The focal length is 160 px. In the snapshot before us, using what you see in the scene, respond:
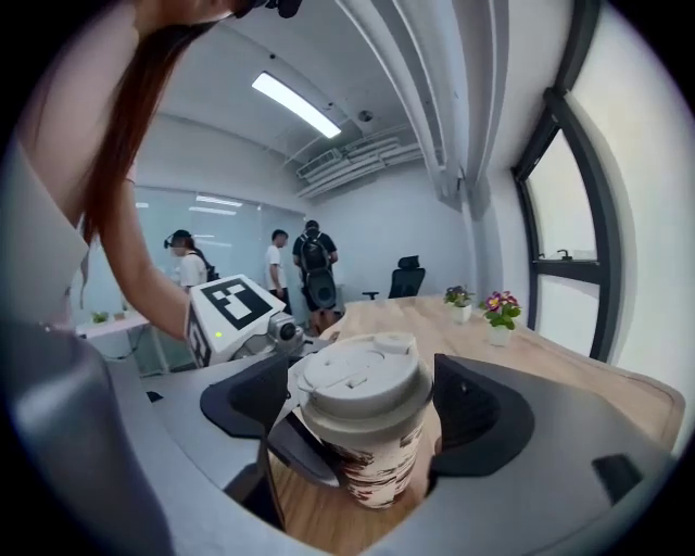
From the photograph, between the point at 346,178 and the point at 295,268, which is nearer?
the point at 346,178

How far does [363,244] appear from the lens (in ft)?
10.402

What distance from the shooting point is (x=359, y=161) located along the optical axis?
250.1cm

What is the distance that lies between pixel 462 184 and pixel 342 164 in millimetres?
1982

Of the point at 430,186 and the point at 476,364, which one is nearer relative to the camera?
the point at 476,364

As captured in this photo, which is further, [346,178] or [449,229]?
[346,178]

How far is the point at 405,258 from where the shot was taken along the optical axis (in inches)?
87.09

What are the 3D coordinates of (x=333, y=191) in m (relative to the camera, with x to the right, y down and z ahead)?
(-0.466, -1.923, 3.461)

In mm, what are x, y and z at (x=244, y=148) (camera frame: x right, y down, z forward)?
(-1979, -2319, 2187)

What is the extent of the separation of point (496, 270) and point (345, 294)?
2.704 m

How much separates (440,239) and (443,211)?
46.6 centimetres

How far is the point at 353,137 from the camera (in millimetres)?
2478

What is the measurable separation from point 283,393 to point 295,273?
137.51 inches

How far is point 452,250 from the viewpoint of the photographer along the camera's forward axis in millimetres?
2350

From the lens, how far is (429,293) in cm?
258.2

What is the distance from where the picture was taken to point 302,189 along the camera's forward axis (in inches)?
138.38

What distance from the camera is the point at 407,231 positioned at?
270.1cm

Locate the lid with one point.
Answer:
[358,379]
